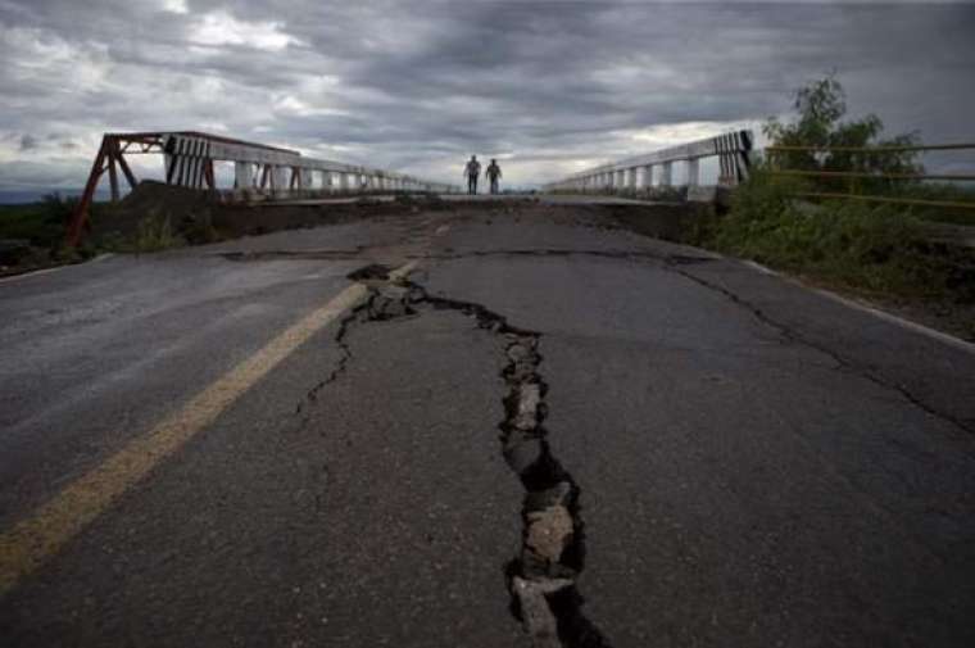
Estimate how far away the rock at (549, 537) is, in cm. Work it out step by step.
Edge pixels: (553, 505), (552, 562)
True size ~ 15.9 cm
Size in pixels = sqrt((553 - 552)**2 + (562 - 505)**2) = 57 px
Focal length ~ 720 px
Depth = focal length * true size / size in pixels = 720 * 15.9 / 57 = 200.8 cm
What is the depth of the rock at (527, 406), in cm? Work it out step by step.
Edge pixels: (530, 383), (524, 430)
True size ~ 20.4 cm
Size in pixels = sqrt((530 - 524)**2 + (430 - 383)**2) = 47 px
Depth = focal length * true size / size in pixels = 720 * 20.4 / 47 = 312.5 cm
